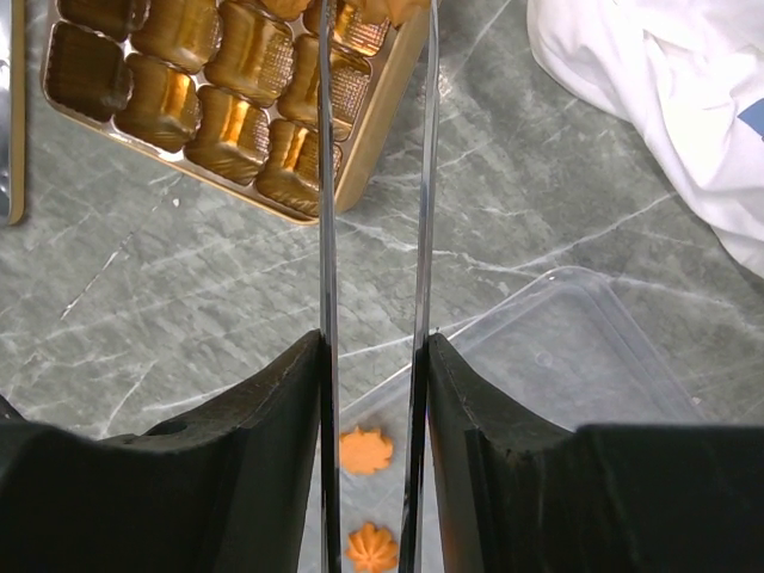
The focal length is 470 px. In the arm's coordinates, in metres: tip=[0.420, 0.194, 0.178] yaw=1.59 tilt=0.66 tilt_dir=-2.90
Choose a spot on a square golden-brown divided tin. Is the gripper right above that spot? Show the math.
Square golden-brown divided tin: pixel (203, 84)
Where the gripper would land: (427, 255)
Offset right in the image ≈ -0.117 m
Offset up in the image ≈ 0.099 m
Image right, in the arm's axes = (cos(yaw), sin(yaw)) = (cos(1.59), sin(1.59)) = (-0.019, 1.000)
Image up, in the arm's axes = (-sin(yaw), cos(yaw)) = (-1.000, -0.019)
Move = offset right × image right + offset up × image up = -0.117 × (-0.019, 1.000) + 0.099 × (-1.000, -0.019) = (-0.097, -0.119) m
New position = tip + move = (0.420, 0.194) + (-0.097, -0.119) = (0.323, 0.075) m
Length of the move = √((-0.097)² + (-0.119)²) = 0.154 m
Lined up (within 0.02 m)? 0.154 ≥ 0.02, so no
